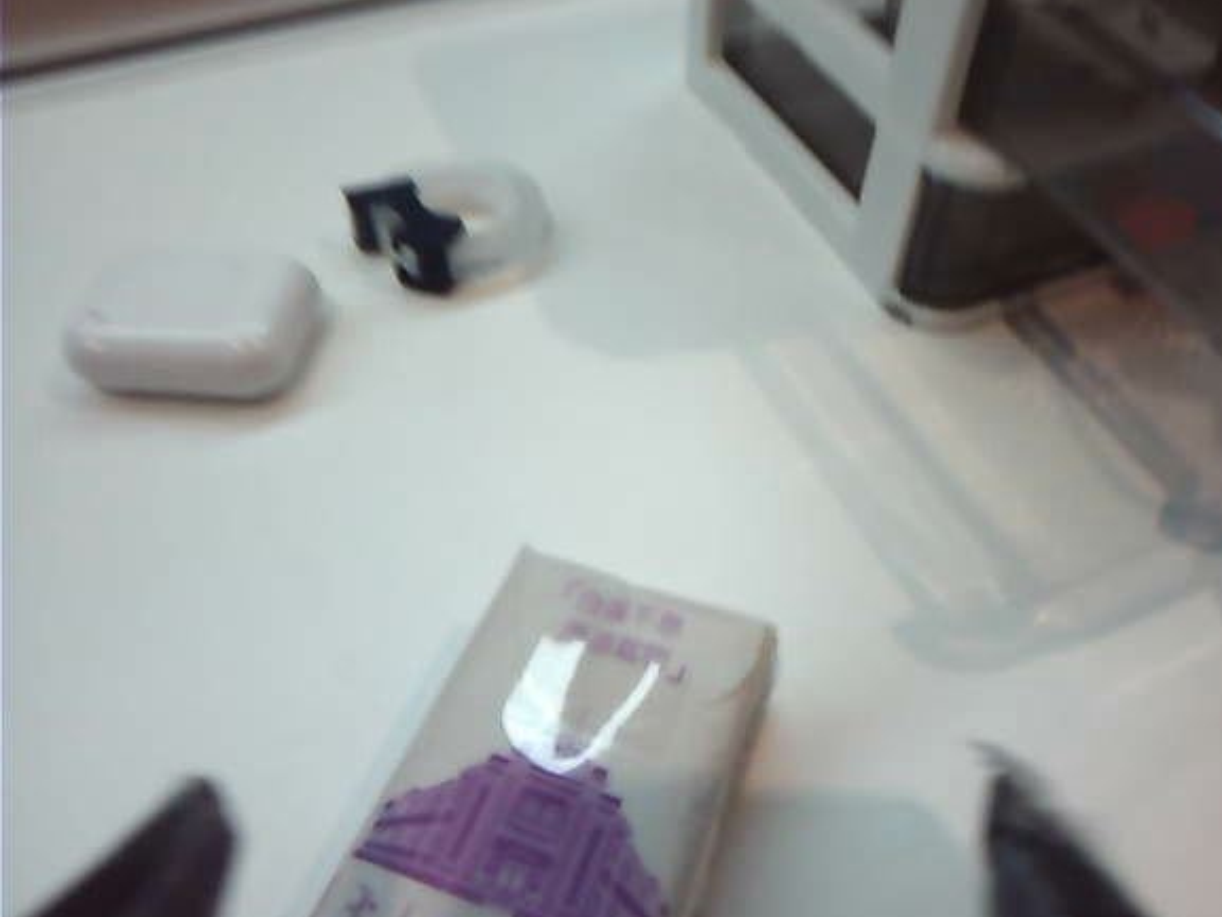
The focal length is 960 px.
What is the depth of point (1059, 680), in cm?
20.5
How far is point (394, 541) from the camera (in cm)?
22.3
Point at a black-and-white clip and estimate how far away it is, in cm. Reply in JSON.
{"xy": [441, 231], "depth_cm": 27.6}
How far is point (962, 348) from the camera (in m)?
0.273
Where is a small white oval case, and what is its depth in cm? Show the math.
Pixel: (193, 325)
Endpoints: (194, 253), (194, 399)
Size in pixels = 399 − 253 = 146 px
True size ≈ 4.0 cm
Distance from the camera = focal length × true size / size in pixels = 960 × 4.0 / 146 = 26.3 cm
